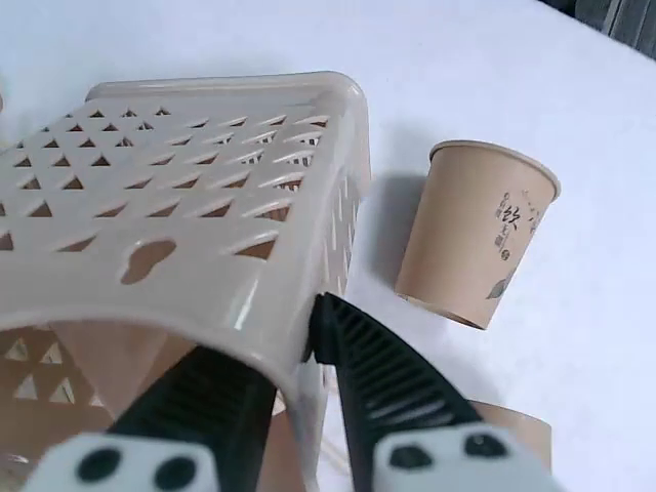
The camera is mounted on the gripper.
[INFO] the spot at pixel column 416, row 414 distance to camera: 9cm
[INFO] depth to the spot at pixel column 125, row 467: 7cm
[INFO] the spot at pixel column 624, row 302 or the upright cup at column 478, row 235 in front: The upright cup at column 478, row 235
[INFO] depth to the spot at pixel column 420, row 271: 25cm
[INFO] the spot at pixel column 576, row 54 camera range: 35cm
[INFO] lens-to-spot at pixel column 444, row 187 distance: 25cm
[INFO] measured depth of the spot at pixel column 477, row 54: 34cm
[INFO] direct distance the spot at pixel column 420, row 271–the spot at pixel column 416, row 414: 17cm
